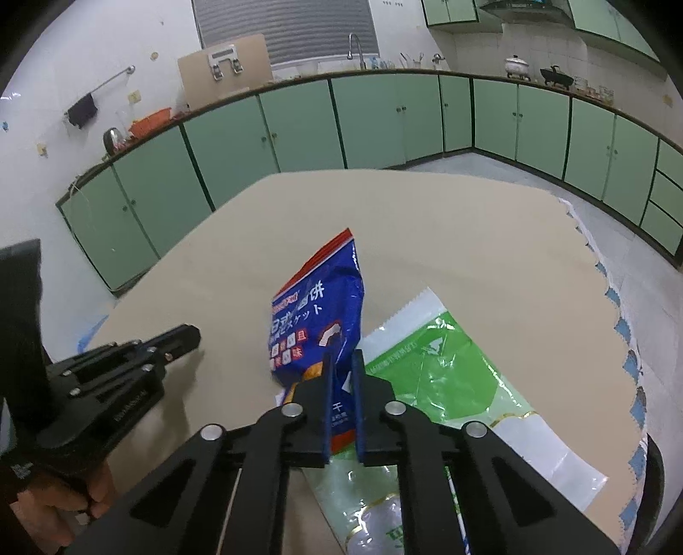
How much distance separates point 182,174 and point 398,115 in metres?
1.45

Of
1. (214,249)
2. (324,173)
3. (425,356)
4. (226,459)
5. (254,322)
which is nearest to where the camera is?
(226,459)

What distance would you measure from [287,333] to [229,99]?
1471 millimetres

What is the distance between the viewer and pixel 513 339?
14.7 centimetres

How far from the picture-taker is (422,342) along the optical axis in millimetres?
147

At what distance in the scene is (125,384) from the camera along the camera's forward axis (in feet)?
0.28

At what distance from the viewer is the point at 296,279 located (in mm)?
180

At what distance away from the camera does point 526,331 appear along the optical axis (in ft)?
0.49

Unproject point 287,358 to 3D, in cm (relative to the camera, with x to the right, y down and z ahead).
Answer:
(-3.2, 4.0, 14.8)

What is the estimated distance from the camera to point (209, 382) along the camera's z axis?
0.559ft

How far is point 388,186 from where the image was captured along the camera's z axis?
0.34m

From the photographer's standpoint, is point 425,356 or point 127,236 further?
point 127,236

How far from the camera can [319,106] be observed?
1.27 m

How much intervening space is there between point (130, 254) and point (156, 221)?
0.28m

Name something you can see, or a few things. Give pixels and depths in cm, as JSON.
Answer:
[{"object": "green-and-white plastic bag", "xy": [444, 384], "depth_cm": 13.1}, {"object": "blue biscuit packet", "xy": [318, 316], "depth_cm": 14.6}]

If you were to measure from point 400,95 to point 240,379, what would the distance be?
1938 millimetres

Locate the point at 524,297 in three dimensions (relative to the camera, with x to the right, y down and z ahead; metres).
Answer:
(0.141, 0.005, 0.168)

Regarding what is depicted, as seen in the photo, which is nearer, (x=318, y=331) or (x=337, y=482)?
(x=337, y=482)
